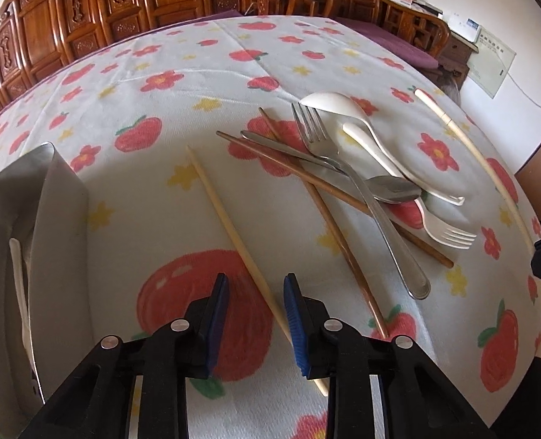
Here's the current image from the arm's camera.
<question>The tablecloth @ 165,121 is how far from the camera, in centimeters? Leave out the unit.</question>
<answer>19</answer>
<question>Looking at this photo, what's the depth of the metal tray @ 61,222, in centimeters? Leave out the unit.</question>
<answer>10</answer>
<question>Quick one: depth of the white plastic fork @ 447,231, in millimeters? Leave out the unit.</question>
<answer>150</answer>
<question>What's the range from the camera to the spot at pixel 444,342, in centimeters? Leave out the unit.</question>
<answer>11</answer>
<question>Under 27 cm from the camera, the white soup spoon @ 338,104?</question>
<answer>Yes</answer>
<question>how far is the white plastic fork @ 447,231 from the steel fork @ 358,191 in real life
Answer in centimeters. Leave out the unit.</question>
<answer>8</answer>
